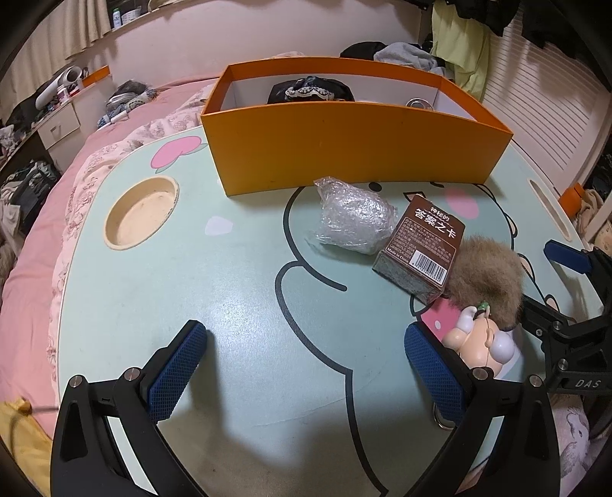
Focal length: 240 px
[request] The spot at pixel (454, 106) nearer to the lens than the dark cloth at pixel (310, 90)?
[reply] no
[request] what is distance of the mint table at pixel (230, 291) to the camera
(Unit: cm)
[reply] 12.2 cm
[request] the depth at the brown card box at pixel (425, 249)? (Unit: cm)
[reply] 11.2 cm
[request] Distance of the furry doll keychain at pixel (484, 302) from the lens? (Unit: cm)
[reply] 9.2 cm
[request] the spot at pixel (414, 123) further from lens than the spot at pixel (156, 228)
[reply] no
[request] What's the camera's distance to the orange box at pixel (356, 149)? (Unit: cm)
[reply] 13.7 cm
[request] how far apart the orange box at pixel (356, 149) and the furry doll keychain at pixel (484, 302)
(Unit: cm)
[reply] 11.8 cm
